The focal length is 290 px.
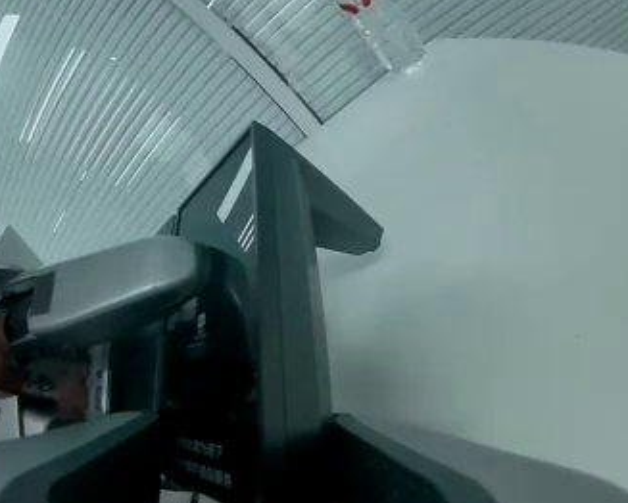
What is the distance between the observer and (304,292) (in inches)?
4.14

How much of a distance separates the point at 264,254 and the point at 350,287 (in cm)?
12.9

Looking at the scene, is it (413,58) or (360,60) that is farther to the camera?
(360,60)

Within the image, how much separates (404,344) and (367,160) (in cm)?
23.1

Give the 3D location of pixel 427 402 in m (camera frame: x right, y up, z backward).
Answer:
(0.058, -0.071, -0.130)

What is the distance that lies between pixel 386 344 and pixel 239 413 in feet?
0.344

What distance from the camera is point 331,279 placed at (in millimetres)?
239

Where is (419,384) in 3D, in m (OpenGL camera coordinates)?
(0.056, -0.066, -0.139)

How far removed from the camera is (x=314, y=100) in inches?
20.70

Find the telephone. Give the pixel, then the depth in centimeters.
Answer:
(279, 294), 9.9 centimeters

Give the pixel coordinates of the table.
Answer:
(598, 237)

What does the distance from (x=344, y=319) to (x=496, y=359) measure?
0.330ft

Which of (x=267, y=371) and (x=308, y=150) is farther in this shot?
(x=308, y=150)

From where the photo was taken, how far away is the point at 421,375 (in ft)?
0.465

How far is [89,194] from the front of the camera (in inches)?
21.75

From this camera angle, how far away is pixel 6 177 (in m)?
0.476

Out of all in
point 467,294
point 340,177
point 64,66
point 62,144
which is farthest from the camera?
point 62,144

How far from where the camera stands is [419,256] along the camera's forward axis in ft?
0.647

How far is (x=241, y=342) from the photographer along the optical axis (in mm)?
96
